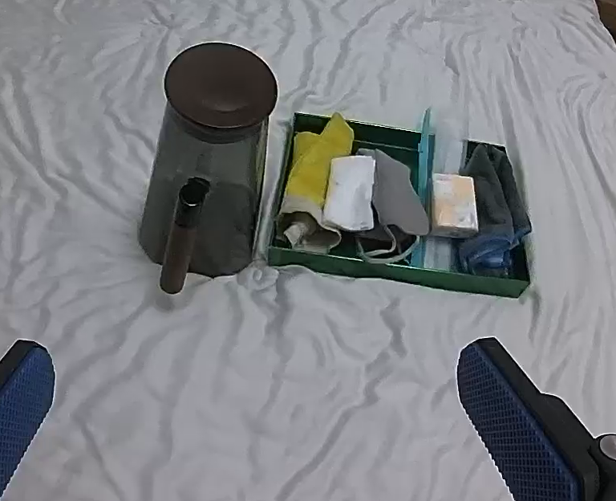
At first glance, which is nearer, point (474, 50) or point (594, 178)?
point (594, 178)

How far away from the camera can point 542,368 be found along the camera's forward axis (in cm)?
48.2

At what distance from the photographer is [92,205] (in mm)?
532

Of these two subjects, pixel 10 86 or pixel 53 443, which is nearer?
pixel 53 443

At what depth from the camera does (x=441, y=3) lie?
35.33 inches

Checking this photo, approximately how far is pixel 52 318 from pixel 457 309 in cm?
42.2

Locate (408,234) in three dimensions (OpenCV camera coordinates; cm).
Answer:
(11.1, -1.7, 53.4)

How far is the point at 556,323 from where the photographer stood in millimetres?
511

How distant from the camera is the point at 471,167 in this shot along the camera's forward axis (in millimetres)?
579

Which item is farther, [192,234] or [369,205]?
[369,205]

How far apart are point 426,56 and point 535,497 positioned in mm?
798

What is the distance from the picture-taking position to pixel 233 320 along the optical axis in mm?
481

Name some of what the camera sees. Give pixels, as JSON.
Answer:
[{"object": "dark lidded smoked-glass jug", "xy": [208, 165]}]

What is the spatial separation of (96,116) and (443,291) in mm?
496

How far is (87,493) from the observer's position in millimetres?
363

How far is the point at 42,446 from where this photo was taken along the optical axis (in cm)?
37.8

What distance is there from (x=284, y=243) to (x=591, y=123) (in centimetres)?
58.0

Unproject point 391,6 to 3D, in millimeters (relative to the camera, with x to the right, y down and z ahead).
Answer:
(172, -465, 861)
